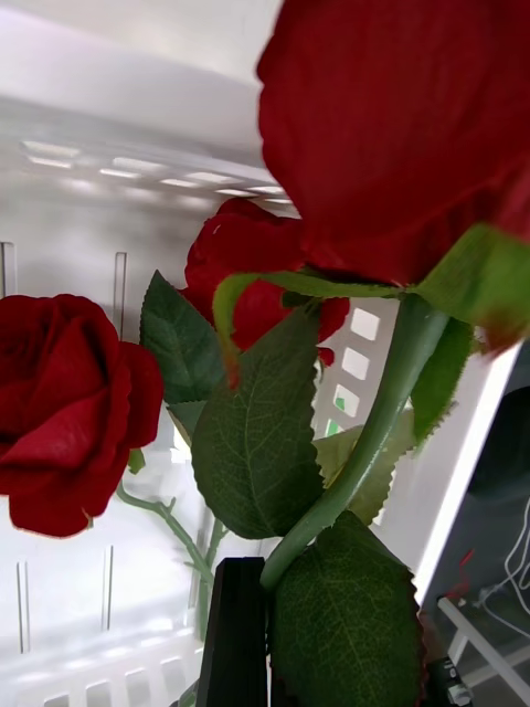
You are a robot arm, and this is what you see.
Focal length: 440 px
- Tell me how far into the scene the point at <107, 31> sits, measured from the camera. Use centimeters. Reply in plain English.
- The point at <107, 31> is at a depth of 17.6 cm.
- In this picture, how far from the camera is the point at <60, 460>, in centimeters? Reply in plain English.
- The depth of the point at <60, 460> is 16.1 cm.
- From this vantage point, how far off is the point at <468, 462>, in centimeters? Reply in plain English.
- The camera is separated from the point at <468, 462> by 22.2 cm.
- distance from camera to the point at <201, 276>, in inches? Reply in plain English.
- The point at <201, 276> appears at a camera distance of 7.9 in.
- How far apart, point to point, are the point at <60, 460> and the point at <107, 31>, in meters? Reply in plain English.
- The distance from the point at <60, 460> to the point at <107, 31> is 0.173 m.
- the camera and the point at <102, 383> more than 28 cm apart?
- no
